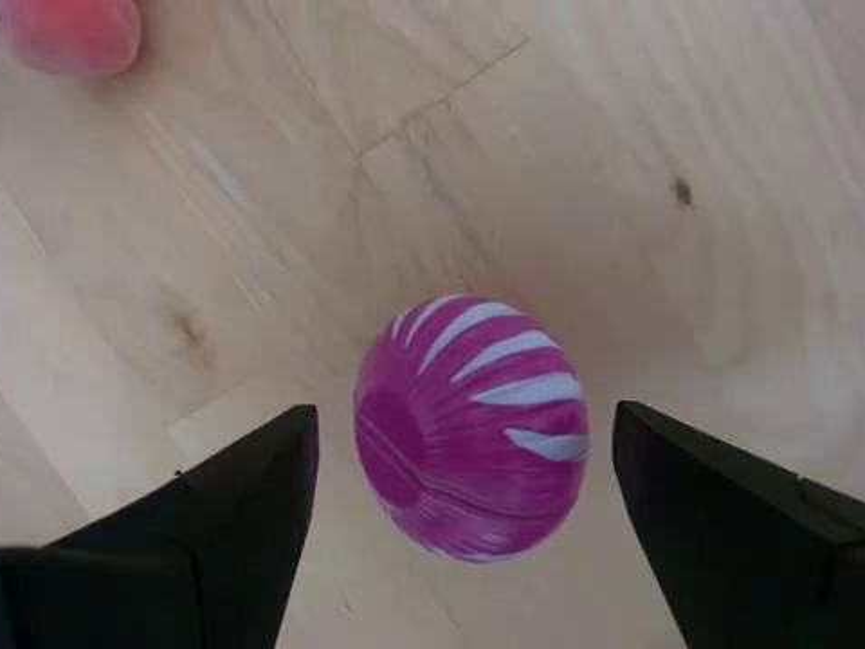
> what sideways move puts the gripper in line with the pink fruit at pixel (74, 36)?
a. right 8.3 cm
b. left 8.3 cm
b
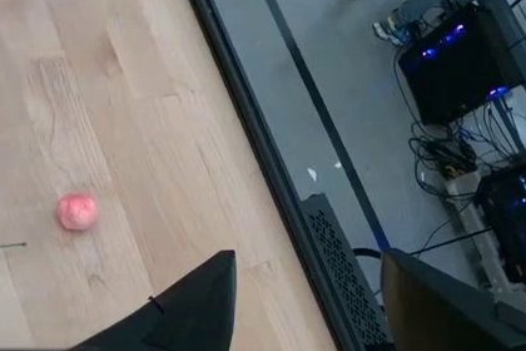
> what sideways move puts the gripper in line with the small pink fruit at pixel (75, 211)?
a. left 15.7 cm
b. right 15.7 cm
a
